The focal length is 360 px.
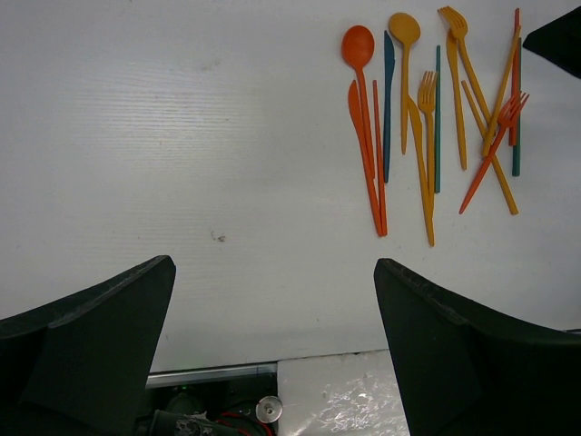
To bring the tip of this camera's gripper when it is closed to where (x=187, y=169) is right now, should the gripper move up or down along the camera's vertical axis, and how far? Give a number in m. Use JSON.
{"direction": "up", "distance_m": 0.074}

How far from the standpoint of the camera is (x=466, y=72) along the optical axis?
451mm

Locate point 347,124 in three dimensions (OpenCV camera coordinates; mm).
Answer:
(71, -116, 415)

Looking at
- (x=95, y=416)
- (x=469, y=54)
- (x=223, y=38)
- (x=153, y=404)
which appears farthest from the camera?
(x=469, y=54)

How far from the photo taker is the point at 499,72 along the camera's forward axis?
462 mm

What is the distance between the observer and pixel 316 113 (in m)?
0.41

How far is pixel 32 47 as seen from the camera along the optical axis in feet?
1.14

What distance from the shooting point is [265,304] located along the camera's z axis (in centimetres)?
39.1

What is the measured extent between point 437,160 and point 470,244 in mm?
116

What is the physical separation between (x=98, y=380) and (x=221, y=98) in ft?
1.13

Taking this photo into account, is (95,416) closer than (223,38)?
Yes

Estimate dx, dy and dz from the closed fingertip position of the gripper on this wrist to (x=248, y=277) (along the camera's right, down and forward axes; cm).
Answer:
(-3.6, 4.2, 23.8)

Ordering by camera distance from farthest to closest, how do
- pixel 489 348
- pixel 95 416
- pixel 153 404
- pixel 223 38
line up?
pixel 223 38 → pixel 153 404 → pixel 95 416 → pixel 489 348

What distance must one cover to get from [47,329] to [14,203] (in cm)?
34.6

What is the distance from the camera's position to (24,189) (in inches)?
13.51

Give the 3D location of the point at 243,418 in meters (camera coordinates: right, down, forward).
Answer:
(-0.047, 0.214, 0.388)

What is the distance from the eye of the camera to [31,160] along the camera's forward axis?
1.131 feet

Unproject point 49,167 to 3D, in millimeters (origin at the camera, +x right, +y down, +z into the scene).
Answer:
(-236, -56, 348)

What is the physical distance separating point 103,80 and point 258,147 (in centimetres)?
17.1

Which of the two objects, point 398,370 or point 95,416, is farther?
point 398,370

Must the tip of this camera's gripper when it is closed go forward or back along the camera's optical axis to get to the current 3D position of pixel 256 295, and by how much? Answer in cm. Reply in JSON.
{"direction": "forward", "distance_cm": 24.0}

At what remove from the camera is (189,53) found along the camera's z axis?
378 millimetres

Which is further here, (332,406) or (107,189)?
(332,406)

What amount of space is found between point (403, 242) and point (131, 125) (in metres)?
0.33

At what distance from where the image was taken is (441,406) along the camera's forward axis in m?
0.09

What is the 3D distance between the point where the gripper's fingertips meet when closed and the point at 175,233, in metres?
0.25

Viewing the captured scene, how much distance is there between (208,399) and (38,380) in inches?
13.19
